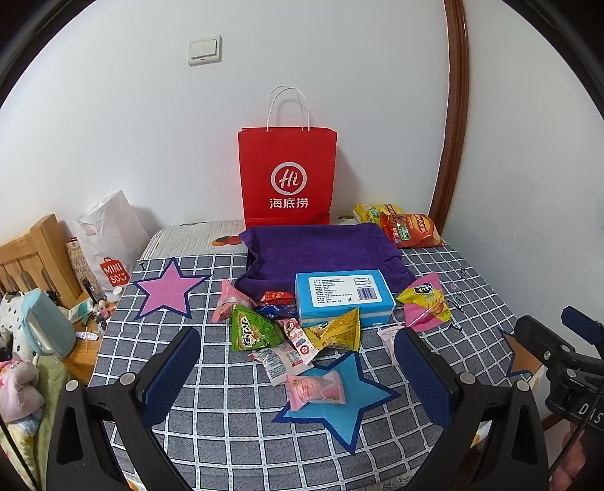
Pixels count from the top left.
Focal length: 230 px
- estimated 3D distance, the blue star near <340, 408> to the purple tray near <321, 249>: 36.8 centimeters.
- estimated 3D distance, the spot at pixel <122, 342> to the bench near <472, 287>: 76.3 centimeters.
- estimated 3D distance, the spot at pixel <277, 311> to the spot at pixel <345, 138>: 52.8 centimeters.
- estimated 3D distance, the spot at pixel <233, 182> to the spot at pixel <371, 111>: 45.6 centimeters.
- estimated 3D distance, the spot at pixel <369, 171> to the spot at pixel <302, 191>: 26.9 centimeters.
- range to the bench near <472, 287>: 45.6 centimeters.
